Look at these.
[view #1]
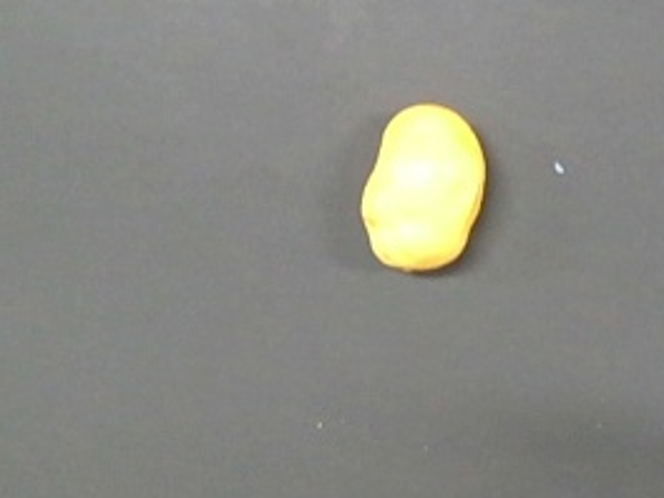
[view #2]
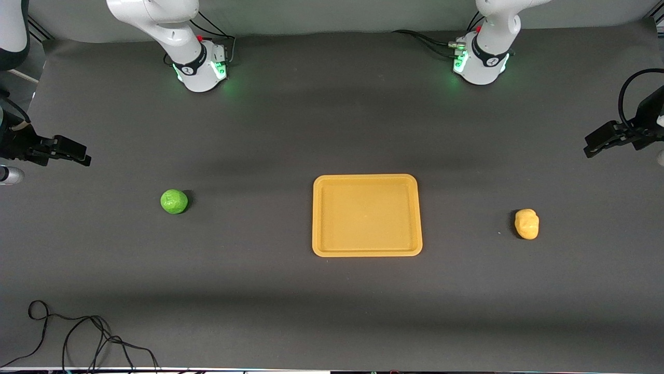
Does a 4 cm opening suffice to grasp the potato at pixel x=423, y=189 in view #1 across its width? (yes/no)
No.

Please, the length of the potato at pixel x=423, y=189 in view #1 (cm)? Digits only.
9.4

